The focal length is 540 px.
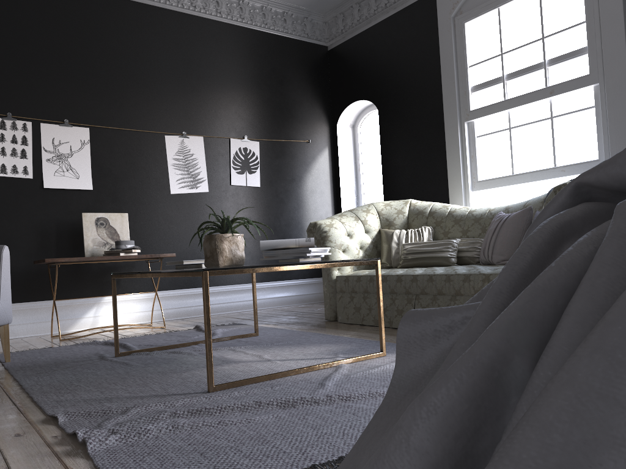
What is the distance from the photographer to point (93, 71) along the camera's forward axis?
18.5 feet

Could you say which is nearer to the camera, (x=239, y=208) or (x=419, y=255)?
(x=419, y=255)

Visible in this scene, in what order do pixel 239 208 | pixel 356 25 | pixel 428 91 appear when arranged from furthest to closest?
pixel 356 25
pixel 239 208
pixel 428 91

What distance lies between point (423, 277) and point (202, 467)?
2794 mm

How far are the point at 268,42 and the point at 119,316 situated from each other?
3.88 meters

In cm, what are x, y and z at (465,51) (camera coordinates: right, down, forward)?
(156, -199, 555)

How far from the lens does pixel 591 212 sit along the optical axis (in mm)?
690

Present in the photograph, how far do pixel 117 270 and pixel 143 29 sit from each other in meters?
2.67

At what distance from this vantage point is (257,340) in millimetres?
3985

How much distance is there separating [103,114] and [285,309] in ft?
9.61

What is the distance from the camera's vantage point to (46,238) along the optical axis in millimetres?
5295

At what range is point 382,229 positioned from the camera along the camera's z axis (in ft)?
17.4

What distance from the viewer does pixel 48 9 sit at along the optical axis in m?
5.42

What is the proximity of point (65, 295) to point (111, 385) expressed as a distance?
3.02 meters

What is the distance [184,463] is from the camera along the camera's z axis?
158 cm

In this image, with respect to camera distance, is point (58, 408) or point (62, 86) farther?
point (62, 86)

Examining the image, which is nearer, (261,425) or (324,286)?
(261,425)

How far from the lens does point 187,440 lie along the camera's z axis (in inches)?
70.4

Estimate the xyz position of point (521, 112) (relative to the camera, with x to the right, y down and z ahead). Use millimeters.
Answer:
(1981, -1266, 5144)

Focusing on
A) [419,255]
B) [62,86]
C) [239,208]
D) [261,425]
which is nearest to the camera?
[261,425]

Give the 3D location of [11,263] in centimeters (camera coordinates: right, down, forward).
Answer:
(-284, 17, 511)

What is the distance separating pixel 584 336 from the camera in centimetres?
47

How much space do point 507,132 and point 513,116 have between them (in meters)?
0.16
